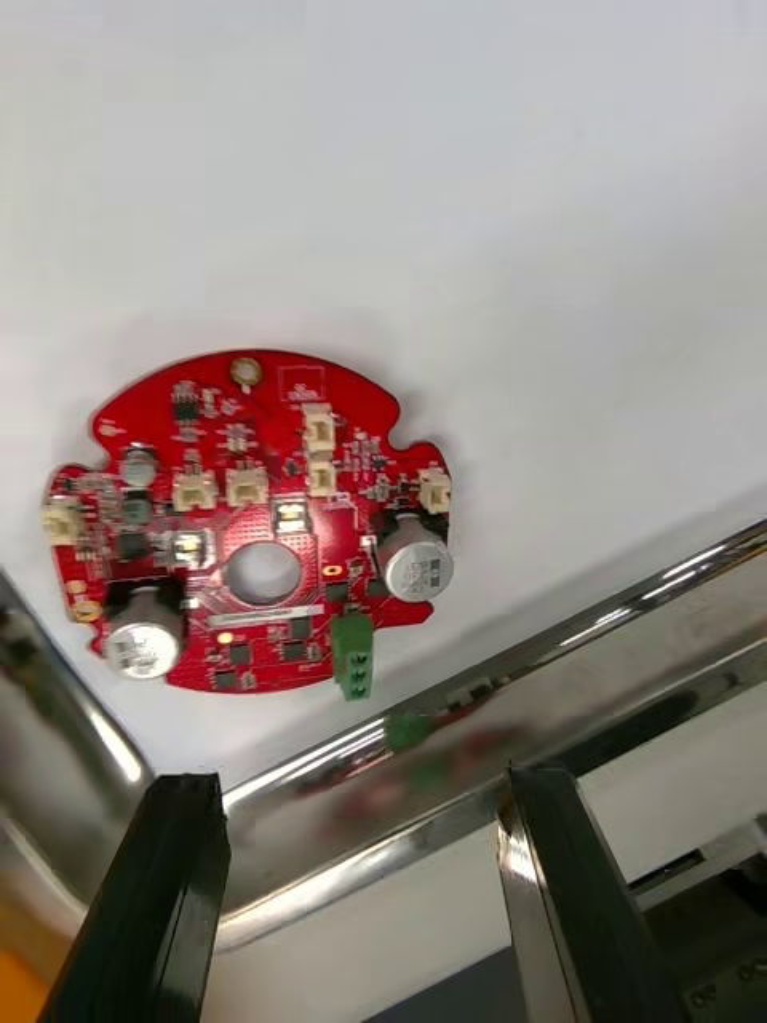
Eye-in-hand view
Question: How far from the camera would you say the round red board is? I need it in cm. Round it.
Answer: approximately 15 cm

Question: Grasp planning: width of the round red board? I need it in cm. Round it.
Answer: approximately 9 cm

